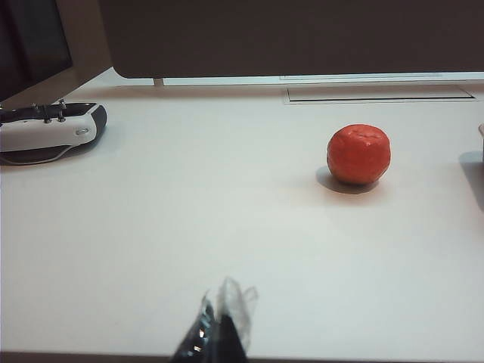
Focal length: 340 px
Width-wise, the orange comes in at 7 cm.
